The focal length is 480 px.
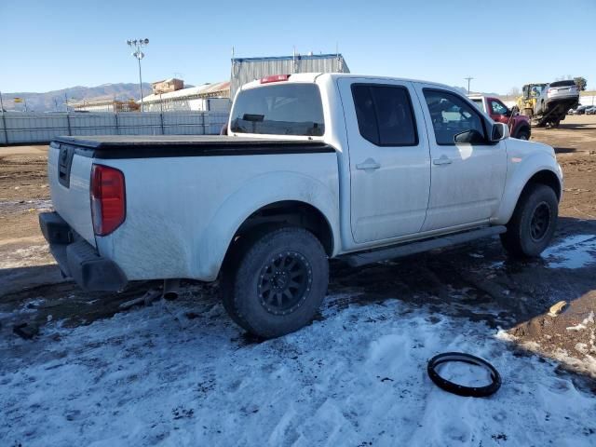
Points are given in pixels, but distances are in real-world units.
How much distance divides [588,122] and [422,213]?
1805 inches

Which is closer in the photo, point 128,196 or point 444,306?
point 128,196

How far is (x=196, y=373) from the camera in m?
3.17

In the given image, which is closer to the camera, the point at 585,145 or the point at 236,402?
the point at 236,402

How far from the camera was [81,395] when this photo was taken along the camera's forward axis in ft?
9.57

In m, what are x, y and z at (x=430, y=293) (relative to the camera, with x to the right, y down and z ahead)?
(1.27, 0.68, 4.61)

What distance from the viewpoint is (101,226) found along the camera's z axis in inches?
113

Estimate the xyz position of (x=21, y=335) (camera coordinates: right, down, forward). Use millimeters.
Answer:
(-2114, 859, 3676)

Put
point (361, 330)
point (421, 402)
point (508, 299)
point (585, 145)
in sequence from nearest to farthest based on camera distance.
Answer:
point (421, 402) < point (361, 330) < point (508, 299) < point (585, 145)

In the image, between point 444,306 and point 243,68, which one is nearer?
point 444,306

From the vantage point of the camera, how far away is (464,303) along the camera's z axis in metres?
4.39

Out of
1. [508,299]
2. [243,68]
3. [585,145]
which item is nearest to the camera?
[508,299]

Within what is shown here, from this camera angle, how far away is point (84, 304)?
433 cm

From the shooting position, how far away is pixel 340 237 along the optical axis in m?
3.93

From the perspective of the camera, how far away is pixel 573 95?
30.2 meters

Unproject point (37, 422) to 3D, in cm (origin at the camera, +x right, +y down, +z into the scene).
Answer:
(-144, 110, 266)

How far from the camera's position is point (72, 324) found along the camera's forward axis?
3.91 metres

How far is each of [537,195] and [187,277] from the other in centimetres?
417

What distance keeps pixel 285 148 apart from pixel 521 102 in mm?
35475

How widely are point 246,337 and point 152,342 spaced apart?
705 mm

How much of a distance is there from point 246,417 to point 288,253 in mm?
1245

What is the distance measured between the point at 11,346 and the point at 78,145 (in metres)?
1.58

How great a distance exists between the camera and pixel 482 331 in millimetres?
3795
